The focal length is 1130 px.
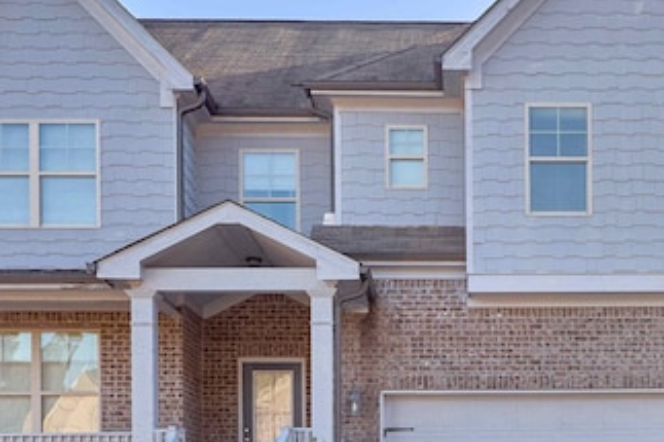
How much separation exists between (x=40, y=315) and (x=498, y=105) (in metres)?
6.66

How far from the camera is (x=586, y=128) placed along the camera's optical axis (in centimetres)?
1448

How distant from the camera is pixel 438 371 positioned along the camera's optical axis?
47.1 ft

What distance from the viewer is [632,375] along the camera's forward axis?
47.1ft

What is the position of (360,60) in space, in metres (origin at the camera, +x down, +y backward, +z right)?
(-2.49, -17.68, 0.45)

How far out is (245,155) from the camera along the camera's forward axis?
1656 cm

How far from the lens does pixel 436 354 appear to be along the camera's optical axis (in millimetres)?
14387

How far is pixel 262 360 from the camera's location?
15.8 m

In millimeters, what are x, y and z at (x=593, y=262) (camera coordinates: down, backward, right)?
(522, -14228, 3307)

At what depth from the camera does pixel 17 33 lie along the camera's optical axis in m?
15.3

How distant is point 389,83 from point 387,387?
13.5 feet

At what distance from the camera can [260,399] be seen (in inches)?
623

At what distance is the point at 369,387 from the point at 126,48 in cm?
556

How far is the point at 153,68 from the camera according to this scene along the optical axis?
15160 millimetres

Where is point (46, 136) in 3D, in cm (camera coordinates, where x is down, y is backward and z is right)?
(-112, -1514, -382)

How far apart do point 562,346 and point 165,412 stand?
5.16 m

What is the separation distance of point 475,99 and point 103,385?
6.16 metres

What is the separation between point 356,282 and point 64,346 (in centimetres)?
434
